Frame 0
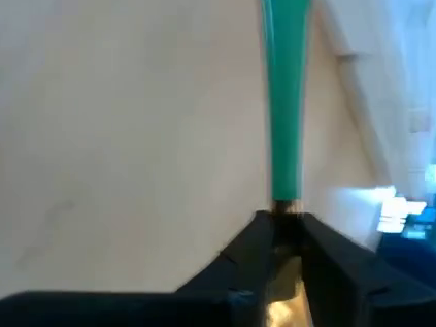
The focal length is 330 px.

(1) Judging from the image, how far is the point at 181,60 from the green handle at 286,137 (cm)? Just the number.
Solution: 7.1
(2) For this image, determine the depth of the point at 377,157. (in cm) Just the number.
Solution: 35.1
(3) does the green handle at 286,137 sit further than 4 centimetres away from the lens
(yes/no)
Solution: Yes.
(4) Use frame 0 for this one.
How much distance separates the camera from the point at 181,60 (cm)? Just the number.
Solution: 14.7
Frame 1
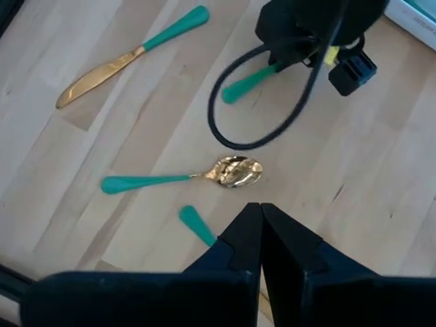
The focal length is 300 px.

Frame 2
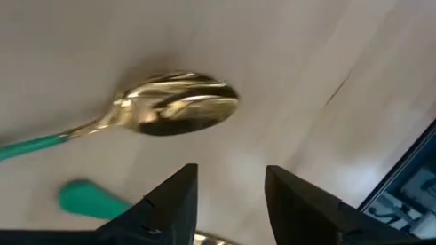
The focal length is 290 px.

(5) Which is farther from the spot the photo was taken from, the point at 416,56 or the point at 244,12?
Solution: point at 416,56
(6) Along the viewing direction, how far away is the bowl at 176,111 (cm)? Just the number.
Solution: 15.3
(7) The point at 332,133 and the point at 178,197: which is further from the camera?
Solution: point at 332,133
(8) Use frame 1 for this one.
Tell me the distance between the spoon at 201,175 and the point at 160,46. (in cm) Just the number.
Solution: 17.8
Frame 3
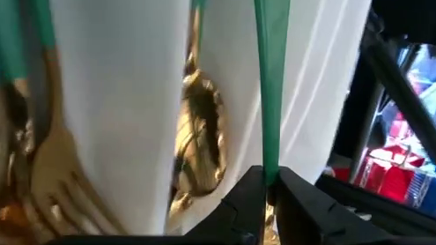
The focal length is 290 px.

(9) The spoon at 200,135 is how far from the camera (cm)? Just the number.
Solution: 11.7
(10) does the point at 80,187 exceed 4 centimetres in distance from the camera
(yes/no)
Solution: Yes.
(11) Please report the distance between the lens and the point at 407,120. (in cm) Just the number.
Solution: 27.4
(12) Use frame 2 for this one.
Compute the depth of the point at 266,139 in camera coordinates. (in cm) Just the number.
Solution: 23.2
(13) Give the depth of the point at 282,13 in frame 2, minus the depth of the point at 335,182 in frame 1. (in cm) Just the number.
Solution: -23.2
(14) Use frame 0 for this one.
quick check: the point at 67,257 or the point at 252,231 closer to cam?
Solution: point at 252,231
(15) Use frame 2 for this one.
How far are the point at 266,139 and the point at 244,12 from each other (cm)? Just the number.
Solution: 10.5
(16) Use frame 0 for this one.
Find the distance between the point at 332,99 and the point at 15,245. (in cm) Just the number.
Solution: 22.3
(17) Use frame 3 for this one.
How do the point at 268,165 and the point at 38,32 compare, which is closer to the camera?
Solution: point at 38,32
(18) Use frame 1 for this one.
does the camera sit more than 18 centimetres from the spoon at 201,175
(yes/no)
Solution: Yes.
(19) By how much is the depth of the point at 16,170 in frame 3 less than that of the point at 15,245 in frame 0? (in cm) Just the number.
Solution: 3.4
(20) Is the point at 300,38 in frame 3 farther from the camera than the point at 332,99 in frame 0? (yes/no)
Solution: No.
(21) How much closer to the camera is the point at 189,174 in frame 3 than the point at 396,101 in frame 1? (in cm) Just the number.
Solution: 30.5
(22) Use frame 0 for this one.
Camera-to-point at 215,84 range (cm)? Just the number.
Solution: 16.3
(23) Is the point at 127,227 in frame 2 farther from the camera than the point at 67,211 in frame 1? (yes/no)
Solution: No.
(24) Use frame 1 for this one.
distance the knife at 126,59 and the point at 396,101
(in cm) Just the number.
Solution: 38.2
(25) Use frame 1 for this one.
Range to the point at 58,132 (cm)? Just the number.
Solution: 37.0
